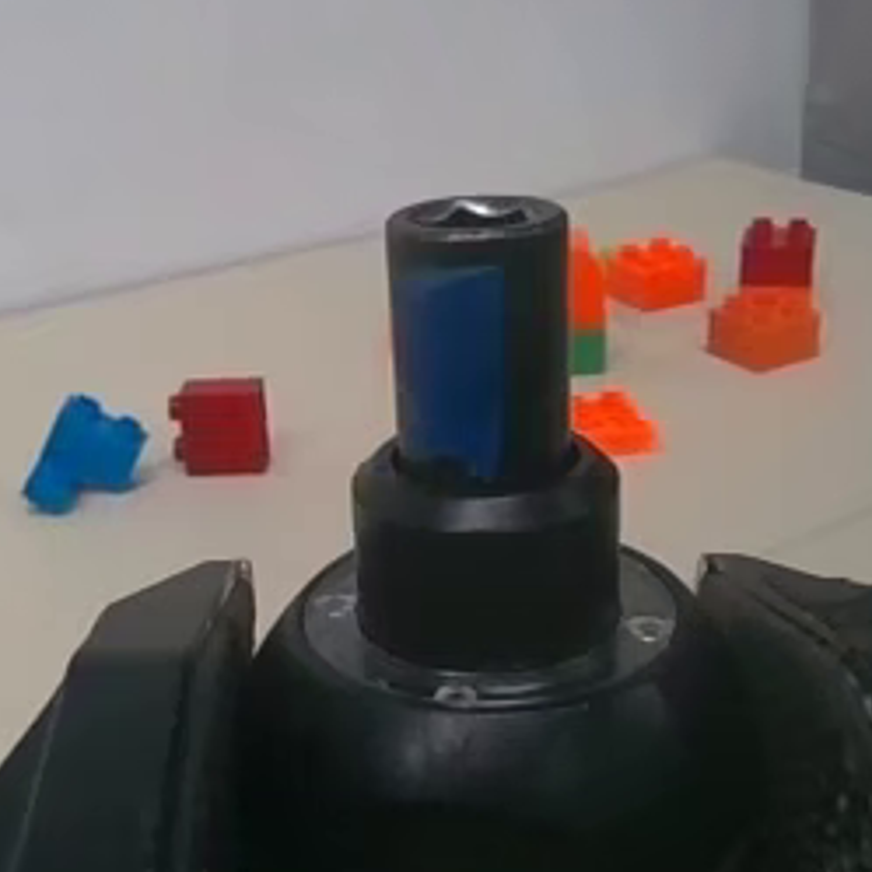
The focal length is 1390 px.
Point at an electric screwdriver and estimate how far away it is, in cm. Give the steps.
Pixel: (485, 793)
Opposite edges: (257, 756), (737, 756)
Size in pixels = 737 - 257 = 480 px
True size ≈ 2.9 cm
Depth = focal length * true size / size in pixels = 1390 * 2.9 / 480 = 8.4 cm
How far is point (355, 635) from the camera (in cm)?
8.7
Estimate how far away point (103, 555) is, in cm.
44.9
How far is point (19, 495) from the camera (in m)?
0.497
